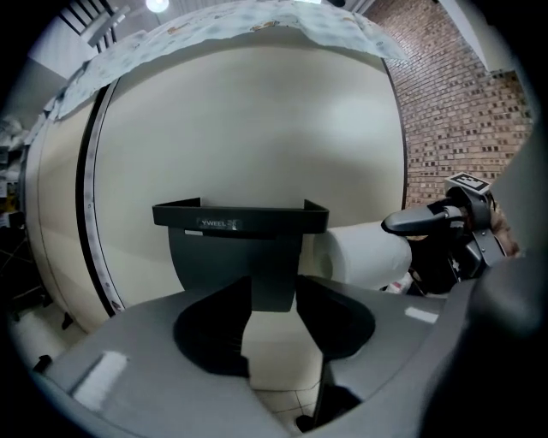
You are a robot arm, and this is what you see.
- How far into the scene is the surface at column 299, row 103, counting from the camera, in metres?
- Roughly 0.18 metres.
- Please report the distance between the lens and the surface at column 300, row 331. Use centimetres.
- Looks like 25 centimetres.
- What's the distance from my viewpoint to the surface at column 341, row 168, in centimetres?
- Somewhere near 19 centimetres.
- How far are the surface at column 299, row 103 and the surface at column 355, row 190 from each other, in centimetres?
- Straight line: 18 centimetres.
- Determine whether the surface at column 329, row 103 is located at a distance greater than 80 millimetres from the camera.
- Yes
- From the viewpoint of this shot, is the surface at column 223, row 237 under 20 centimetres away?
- Yes
